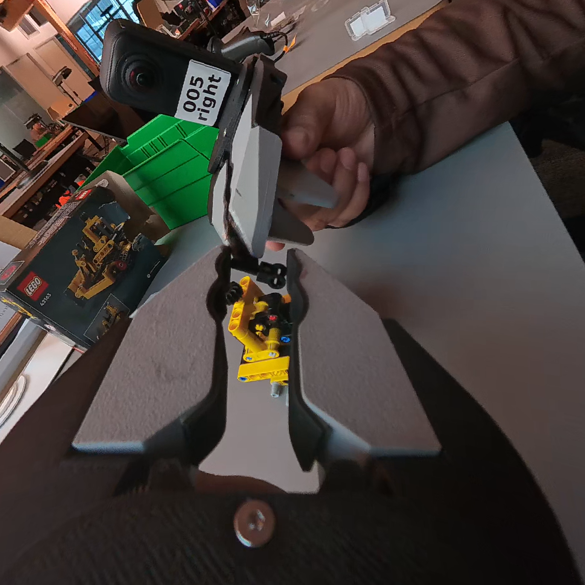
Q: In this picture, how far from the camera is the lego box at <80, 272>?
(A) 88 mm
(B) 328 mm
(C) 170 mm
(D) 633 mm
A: B
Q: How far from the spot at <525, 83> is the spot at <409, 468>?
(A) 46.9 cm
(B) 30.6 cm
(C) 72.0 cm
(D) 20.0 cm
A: B
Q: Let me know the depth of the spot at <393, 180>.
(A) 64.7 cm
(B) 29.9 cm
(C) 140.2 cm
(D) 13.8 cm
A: B
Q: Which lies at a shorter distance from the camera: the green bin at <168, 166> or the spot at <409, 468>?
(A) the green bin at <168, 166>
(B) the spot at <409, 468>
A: B
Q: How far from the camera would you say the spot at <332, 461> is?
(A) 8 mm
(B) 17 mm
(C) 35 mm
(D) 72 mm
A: D
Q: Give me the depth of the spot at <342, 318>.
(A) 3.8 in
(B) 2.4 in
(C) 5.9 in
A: A
